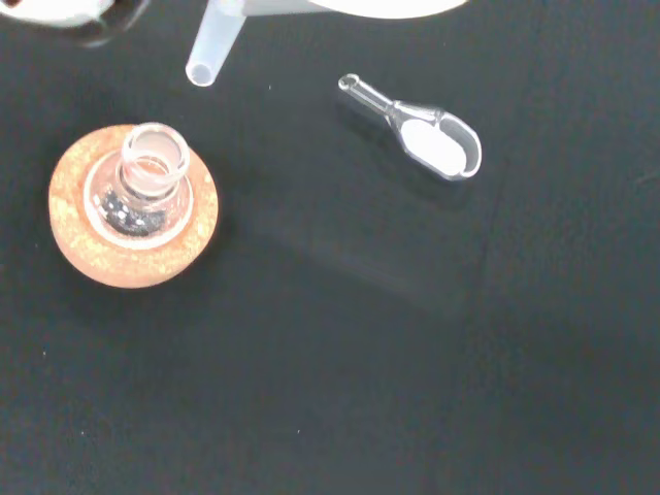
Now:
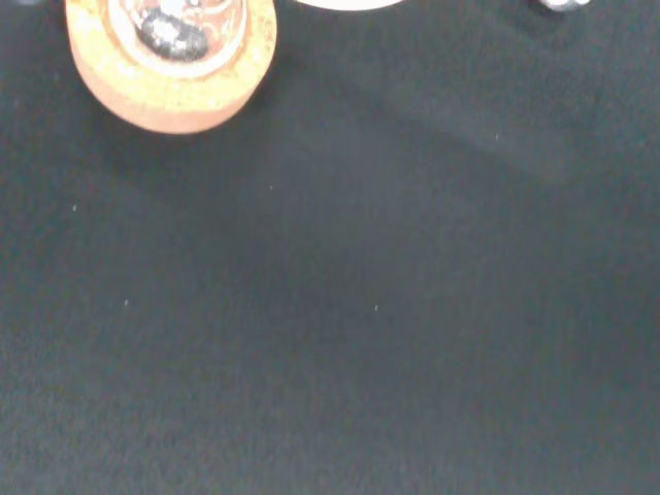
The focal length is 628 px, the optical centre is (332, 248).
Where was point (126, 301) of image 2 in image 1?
[82, 430]
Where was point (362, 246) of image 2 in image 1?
[287, 377]
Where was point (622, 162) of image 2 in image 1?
[507, 301]
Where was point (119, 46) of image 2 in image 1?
[89, 226]
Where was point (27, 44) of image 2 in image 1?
[15, 219]
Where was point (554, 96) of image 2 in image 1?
[449, 248]
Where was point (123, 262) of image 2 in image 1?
[82, 396]
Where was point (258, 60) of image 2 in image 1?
[201, 234]
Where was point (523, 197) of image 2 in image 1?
[424, 332]
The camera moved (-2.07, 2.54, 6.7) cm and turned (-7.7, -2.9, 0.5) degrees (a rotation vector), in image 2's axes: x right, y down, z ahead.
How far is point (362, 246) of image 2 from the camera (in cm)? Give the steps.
In image 1: (287, 377)
Lens distortion: small
Corrected for the turn = (287, 377) rotated by (7.7, 2.9, -0.5) degrees = (320, 291)
Parallax in y = 291 − 246 = 45 px
Pixels from centre = 291 − 248 = 43 px
Depth = (focal length × move down − pixels from centre × move ahead) ÷ parallax = (628 × 2.54 − 43 × 6.7) ÷ 45 = (1595.12 − 288.1) ÷ 45 = 1307.02 ÷ 45 = 29.0 cm
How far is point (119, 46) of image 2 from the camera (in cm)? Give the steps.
In image 1: (89, 226)
Lens distortion: small
Corrected for the turn = (89, 226) rotated by (7.7, 2.9, -0.5) degrees = (121, 144)
Parallax in y = 144 − 46 = 98 px
Pixels from centre = 144 − 248 = -104 px
Depth = (focal length × move down − pixels from centre × move ahead) ÷ parallax = (628 × 2.54 − (-104) × 6.7) ÷ 98 = (1595.12 − (-696.8)) ÷ 98 = 2291.92 ÷ 98 = 23.4 cm
